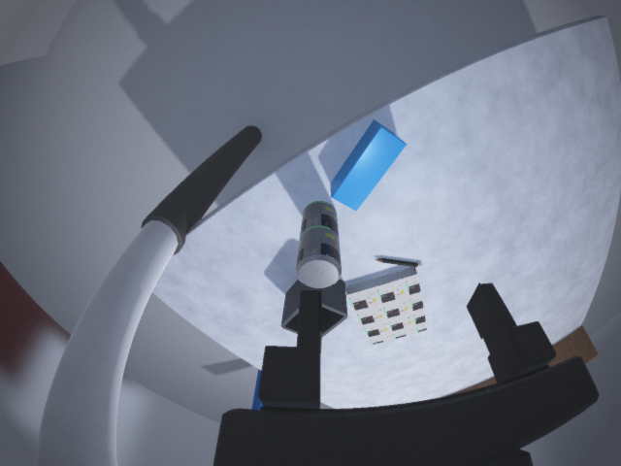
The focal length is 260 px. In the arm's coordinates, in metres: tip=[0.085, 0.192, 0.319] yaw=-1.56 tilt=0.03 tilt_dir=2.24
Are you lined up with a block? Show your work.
Block: at (366, 165)
Going straight down, the gripper lands at: (352, 146)
Gap right in the picture: about 0.014 m
Gap up in the picture: about -0.011 m
Picture right, in the arm's axes = (cos(yaw), sin(yaw)) = (cos(-1.56), sin(-1.56)) = (0.011, -1.000)
Picture up, in the arm's axes = (-sin(yaw), cos(yaw)) = (1.000, 0.011)
Move = gap right * picture right + gap up * picture up = 0.014 * (0.011, -1.000) + (-0.011) * (1.000, 0.011) = (-0.011, -0.014) m
Goal = tip + move = (0.085, 0.192) + (-0.011, -0.014) = (0.074, 0.178) m
Length of the move = sqrt((-0.011)^2 + (-0.014)^2) = 0.018 m
Lined up (within 0.02 m)? 0.018 < 0.02, so yes
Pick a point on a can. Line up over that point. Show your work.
Can: at (319, 247)
Going straight down, the gripper lands at: (352, 146)
Gap right in the picture: about -0.042 m
Gap up in the picture: about -0.085 m
Picture right, in the arm's axes = (cos(yaw), sin(yaw)) = (cos(-1.56), sin(-1.56)) = (0.011, -1.000)
Picture up, in the arm's axes = (-sin(yaw), cos(yaw)) = (1.000, 0.011)
Move = gap right * picture right + gap up * picture up = -0.042 * (0.011, -1.000) + (-0.085) * (1.000, 0.011) = (-0.085, 0.041) m
Goal = tip + move = (0.085, 0.192) + (-0.085, 0.041) = (0.000, 0.233) m
Length of the move = sqrt((-0.085)^2 + 0.041^2) = 0.094 m
Lined up to begin with (within 0.02 m)? 0.094 >= 0.02, so no
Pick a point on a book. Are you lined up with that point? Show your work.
Book: at (389, 306)
Going straight down, the gripper lands at: (352, 146)
Gap right in the picture: about 0.104 m
Gap up in the picture: about -0.307 m
Picture right, in the arm's axes = (cos(yaw), sin(yaw)) = (cos(-1.56), sin(-1.56)) = (0.011, -1.000)
Picture up, in the arm's axes = (-sin(yaw), cos(yaw)) = (1.000, 0.011)
Move = gap right * picture right + gap up * picture up = 0.104 * (0.011, -1.000) + (-0.307) * (1.000, 0.011) = (-0.306, -0.107) m
Goal = tip + move = (0.085, 0.192) + (-0.306, -0.107) = (-0.221, 0.085) m
Length of the move = sqrt((-0.306)^2 + (-0.107)^2) = 0.324 m
Lined up (within 0.02 m)? 0.324 >= 0.02, so no
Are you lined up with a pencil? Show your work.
Pencil: at (399, 262)
Going straight down, the gripper lands at: (352, 146)
Gap right in the picture: about 0.102 m
Gap up in the picture: about -0.201 m
Picture right, in the arm's axes = (cos(yaw), sin(yaw)) = (cos(-1.56), sin(-1.56)) = (0.011, -1.000)
Picture up, in the arm's axes = (-sin(yaw), cos(yaw)) = (1.000, 0.011)
Move = gap right * picture right + gap up * picture up = 0.102 * (0.011, -1.000) + (-0.201) * (1.000, 0.011) = (-0.200, -0.104) m
Goal = tip + move = (0.085, 0.192) + (-0.200, -0.104) = (-0.115, 0.088) m
Length of the move = sqrt((-0.200)^2 + (-0.104)^2) = 0.225 m
Lined up (within 0.02 m)? 0.225 >= 0.02, so no
